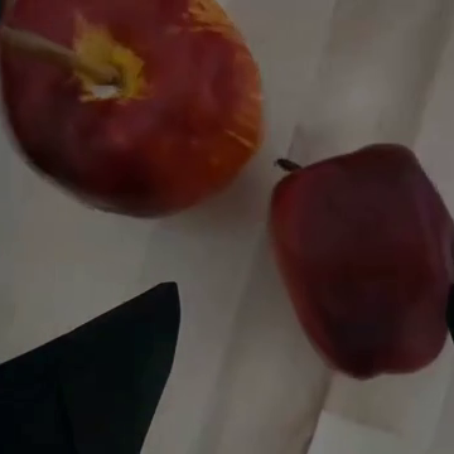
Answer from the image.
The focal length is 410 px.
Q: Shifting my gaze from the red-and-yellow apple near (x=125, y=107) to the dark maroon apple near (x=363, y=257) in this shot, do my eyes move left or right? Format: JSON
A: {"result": "right"}
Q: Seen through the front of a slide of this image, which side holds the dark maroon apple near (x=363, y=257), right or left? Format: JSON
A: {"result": "right"}
